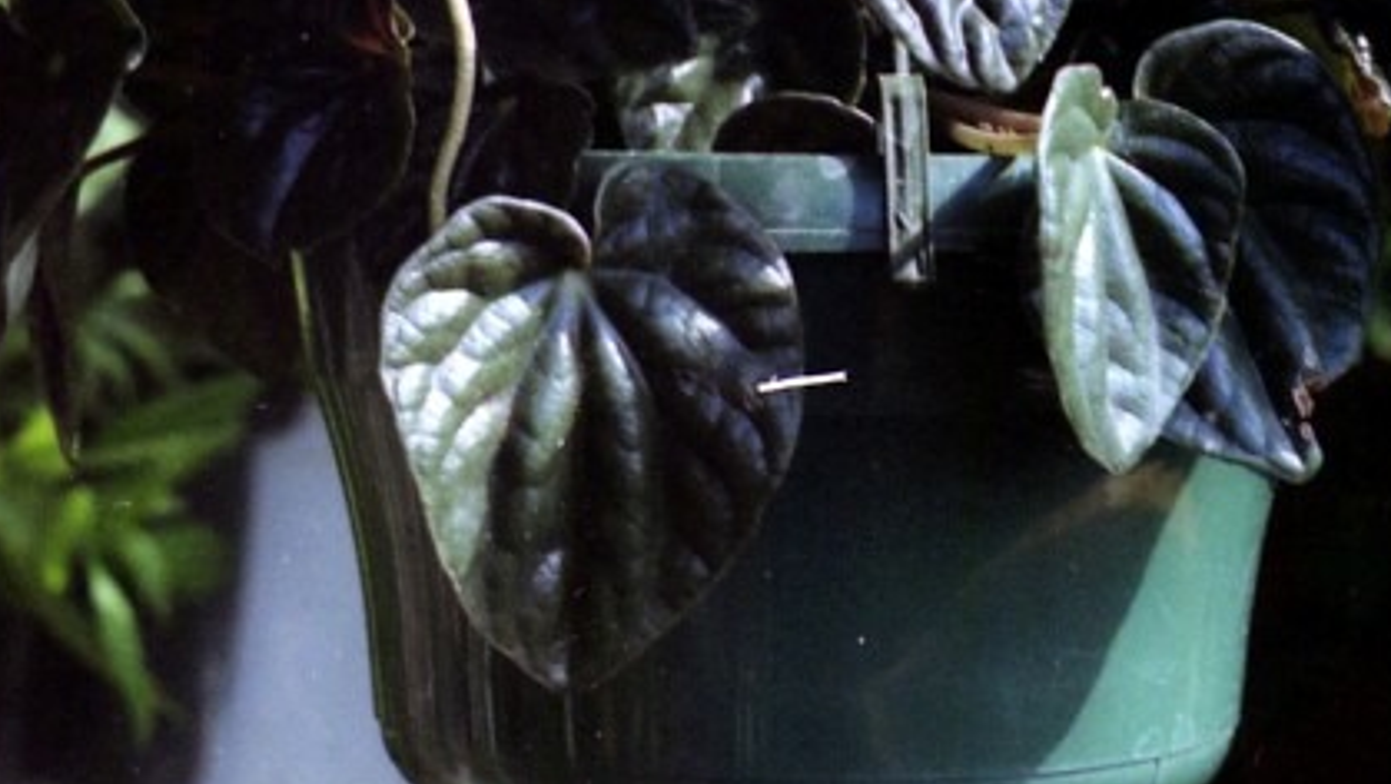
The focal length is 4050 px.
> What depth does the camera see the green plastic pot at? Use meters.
Approximately 0.628 metres
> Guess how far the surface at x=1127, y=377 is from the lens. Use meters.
Approximately 0.598 metres
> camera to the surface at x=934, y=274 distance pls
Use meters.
Approximately 0.615 metres
